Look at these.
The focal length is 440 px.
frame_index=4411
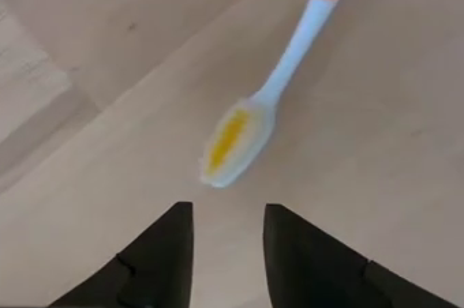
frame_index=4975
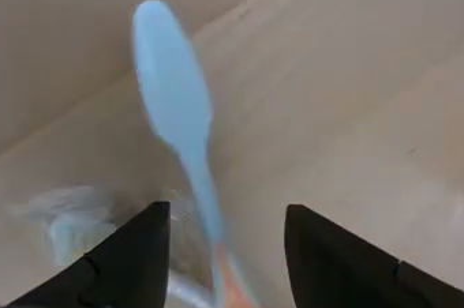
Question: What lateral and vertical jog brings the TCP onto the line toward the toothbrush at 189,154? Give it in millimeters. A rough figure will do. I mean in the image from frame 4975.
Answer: Left 9 mm / up 15 mm.

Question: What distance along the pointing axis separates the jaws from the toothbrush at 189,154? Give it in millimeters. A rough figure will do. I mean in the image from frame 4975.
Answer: 7 mm.

